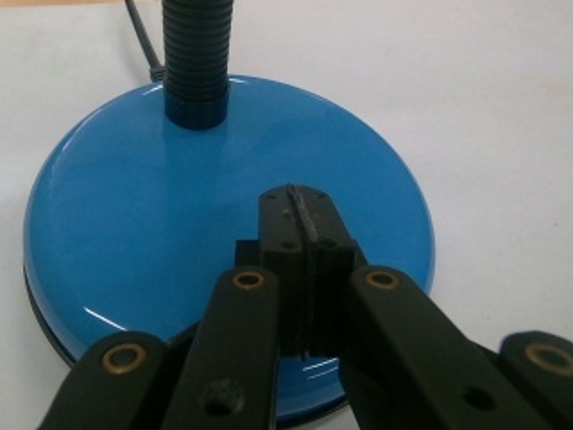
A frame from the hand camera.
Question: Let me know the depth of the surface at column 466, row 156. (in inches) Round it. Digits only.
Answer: 8

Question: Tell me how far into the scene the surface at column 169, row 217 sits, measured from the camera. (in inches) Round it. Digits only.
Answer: 5

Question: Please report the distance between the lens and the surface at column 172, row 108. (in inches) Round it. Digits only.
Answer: 5

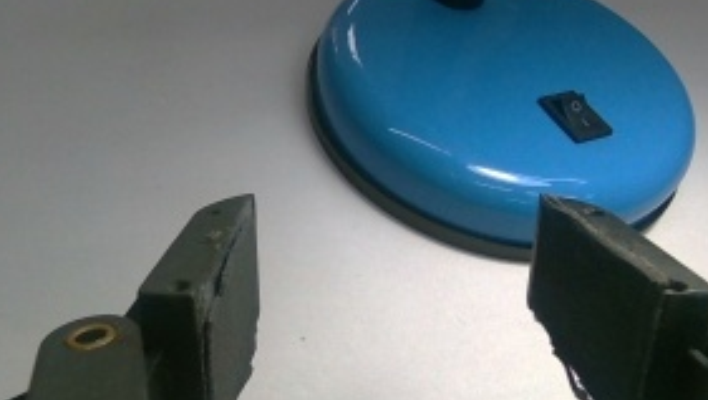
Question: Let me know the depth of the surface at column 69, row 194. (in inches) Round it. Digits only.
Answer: 6

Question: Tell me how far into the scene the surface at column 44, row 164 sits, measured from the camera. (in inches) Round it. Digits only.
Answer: 7

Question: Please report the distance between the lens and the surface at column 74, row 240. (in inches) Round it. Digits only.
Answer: 6

